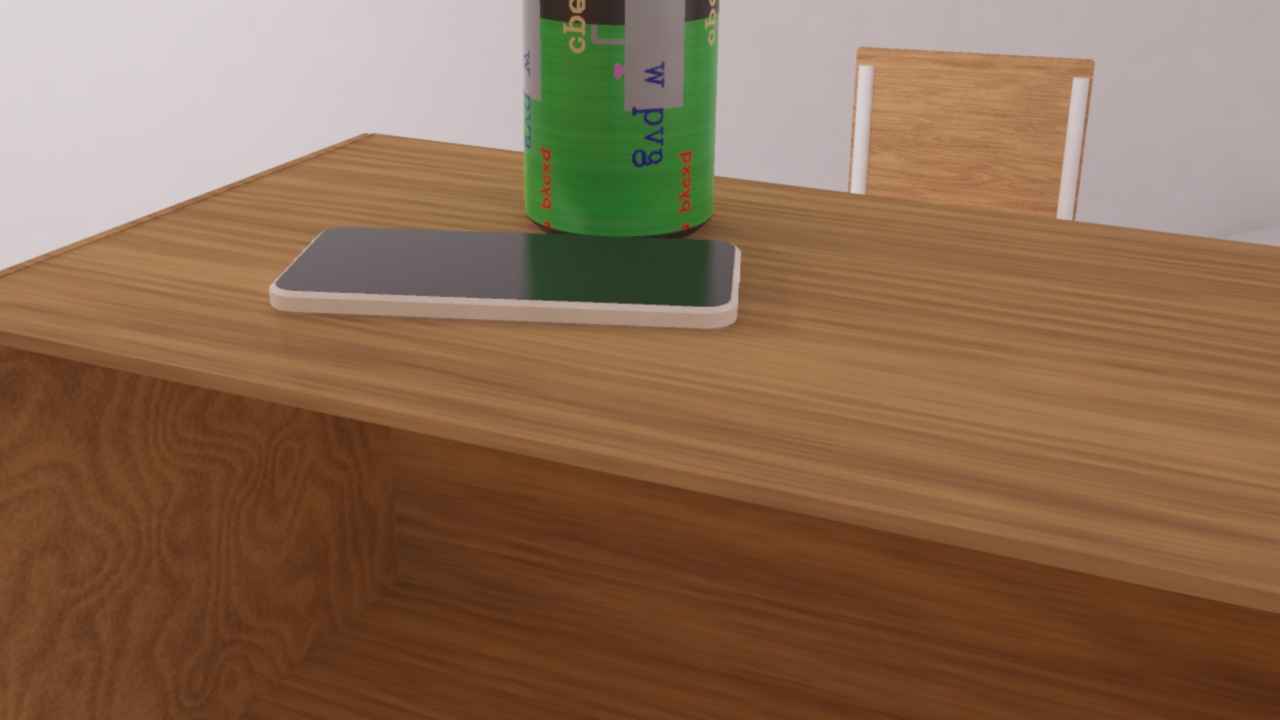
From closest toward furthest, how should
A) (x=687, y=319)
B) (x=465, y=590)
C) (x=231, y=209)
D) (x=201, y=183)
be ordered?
1. (x=687, y=319)
2. (x=231, y=209)
3. (x=465, y=590)
4. (x=201, y=183)

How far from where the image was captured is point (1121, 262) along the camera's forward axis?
55.2cm

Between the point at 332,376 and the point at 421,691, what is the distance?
31.3 cm

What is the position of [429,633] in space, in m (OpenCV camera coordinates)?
(-0.107, 0.139, 0.764)

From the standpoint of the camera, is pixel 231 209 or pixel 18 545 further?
pixel 231 209

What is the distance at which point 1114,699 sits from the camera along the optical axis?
26.05 inches

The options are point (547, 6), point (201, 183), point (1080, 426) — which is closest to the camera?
point (1080, 426)

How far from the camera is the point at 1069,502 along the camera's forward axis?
375mm

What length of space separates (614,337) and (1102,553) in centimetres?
17.9

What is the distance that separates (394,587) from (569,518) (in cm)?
11.9

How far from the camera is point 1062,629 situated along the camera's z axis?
660 mm

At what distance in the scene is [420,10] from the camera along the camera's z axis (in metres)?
2.98

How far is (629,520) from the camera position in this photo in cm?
73.6

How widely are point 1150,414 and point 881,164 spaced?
2.44 metres

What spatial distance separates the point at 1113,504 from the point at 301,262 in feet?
0.93

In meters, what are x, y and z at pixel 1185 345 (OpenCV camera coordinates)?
(0.173, -0.005, 0.475)

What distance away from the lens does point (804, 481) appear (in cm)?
38.4

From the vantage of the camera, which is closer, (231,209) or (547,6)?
(547,6)

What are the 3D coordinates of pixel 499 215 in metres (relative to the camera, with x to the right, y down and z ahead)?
(-0.056, -0.058, 0.599)

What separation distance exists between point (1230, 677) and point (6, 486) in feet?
1.62

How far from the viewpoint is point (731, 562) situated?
0.72 meters

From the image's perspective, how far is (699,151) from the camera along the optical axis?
1.843 feet

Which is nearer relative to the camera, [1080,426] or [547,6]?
[1080,426]
